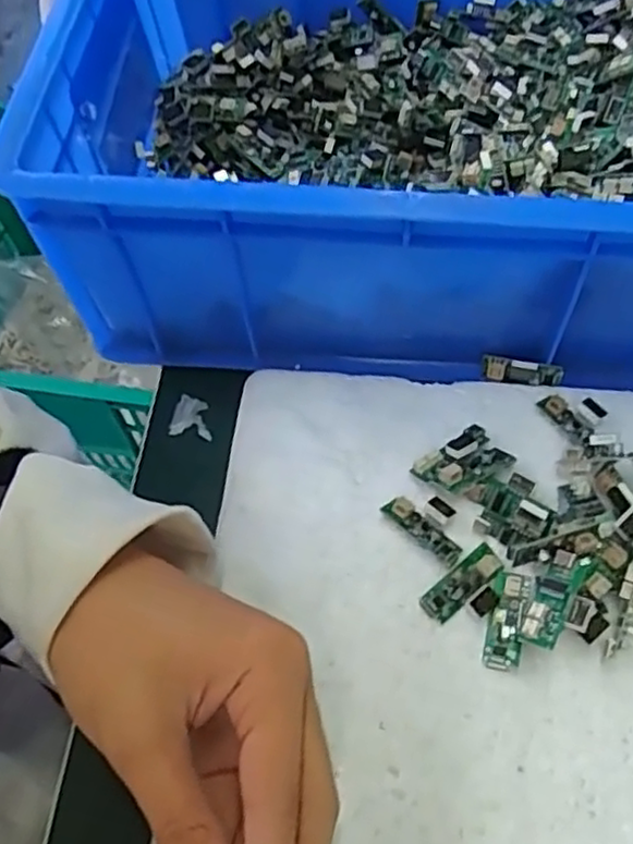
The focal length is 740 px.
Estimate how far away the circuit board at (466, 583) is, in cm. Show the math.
Edges: (495, 553), (430, 618)
Real size ≈ 3.9 cm
Size in the image = sqrt((495 - 430)^2 + (618 - 553)^2) = 92 px
Depth = focal length * real size / size in the image = 740 * 3.9 / 92 = 31.4 cm
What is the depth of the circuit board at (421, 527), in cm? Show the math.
Edges: (391, 499), (458, 558)
Real size ≈ 4.0 cm
Size in the image = sqrt((458 - 391)^2 + (558 - 499)^2) = 89 px
Depth = focal length * real size / size in the image = 740 * 4.0 / 89 = 33.3 cm
